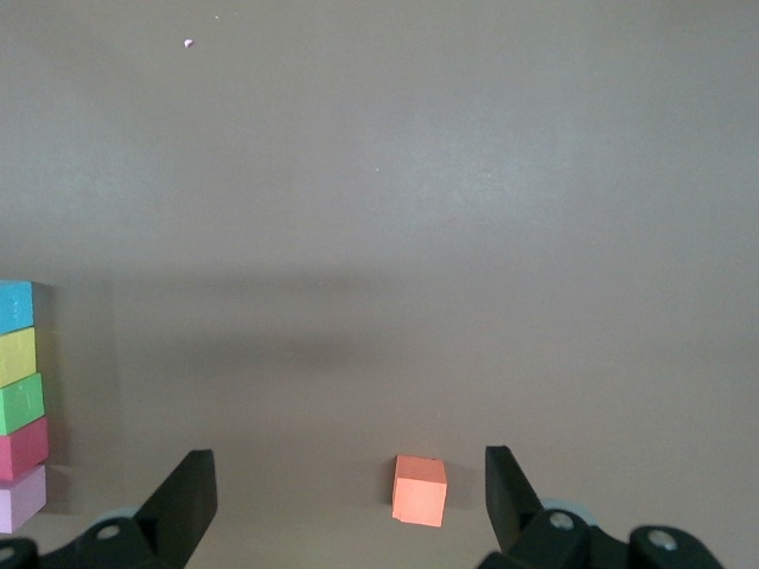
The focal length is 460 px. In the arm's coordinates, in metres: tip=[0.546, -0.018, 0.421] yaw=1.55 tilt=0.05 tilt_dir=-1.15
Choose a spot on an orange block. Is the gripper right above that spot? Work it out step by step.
Orange block: pixel (420, 486)
Spot straight below the gripper: (384, 287)
Gap right in the image ≈ 0.042 m
Gap up in the image ≈ -0.241 m
Image right, in the arm's axes = (cos(yaw), sin(yaw)) = (cos(1.55), sin(1.55)) = (0.021, 1.000)
Image up, in the arm's axes = (-sin(yaw), cos(yaw)) = (-1.000, 0.021)
Move = gap right * image right + gap up * image up = 0.042 * (0.021, 1.000) + (-0.241) * (-1.000, 0.021) = (0.242, 0.037) m
Target = tip + move = (0.546, -0.018) + (0.242, 0.037) = (0.788, 0.019) m
Length of the move = sqrt(0.242^2 + 0.037^2) = 0.245 m
Lined up (within 0.02 m)? 0.245 >= 0.02, so no
